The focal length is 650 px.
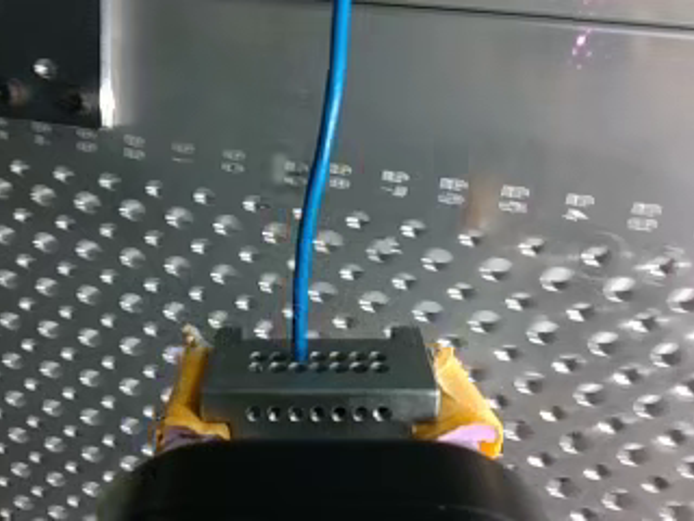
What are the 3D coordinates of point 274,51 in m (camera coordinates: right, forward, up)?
(-0.025, 0.223, 0.071)

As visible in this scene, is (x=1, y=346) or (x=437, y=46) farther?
(x=1, y=346)

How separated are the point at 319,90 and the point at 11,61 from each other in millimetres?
119

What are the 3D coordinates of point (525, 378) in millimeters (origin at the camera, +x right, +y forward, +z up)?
(64, 239, -43)

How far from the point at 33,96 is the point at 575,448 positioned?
0.786 ft

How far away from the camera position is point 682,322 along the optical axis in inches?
8.72

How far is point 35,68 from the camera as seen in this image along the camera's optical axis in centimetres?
23.8

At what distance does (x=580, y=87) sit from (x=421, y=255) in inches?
2.85

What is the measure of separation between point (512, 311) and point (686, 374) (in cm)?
6.0

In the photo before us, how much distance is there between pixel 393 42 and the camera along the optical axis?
214 mm

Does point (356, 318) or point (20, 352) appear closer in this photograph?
point (356, 318)

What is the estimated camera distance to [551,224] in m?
0.221

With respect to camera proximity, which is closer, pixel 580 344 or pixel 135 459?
pixel 580 344

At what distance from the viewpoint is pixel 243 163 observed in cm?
23.7

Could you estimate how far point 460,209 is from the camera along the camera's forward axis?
226mm

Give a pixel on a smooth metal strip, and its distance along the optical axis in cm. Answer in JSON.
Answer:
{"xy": [495, 98], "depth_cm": 21.3}

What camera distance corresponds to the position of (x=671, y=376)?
0.228m

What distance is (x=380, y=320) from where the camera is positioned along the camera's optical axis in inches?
9.62
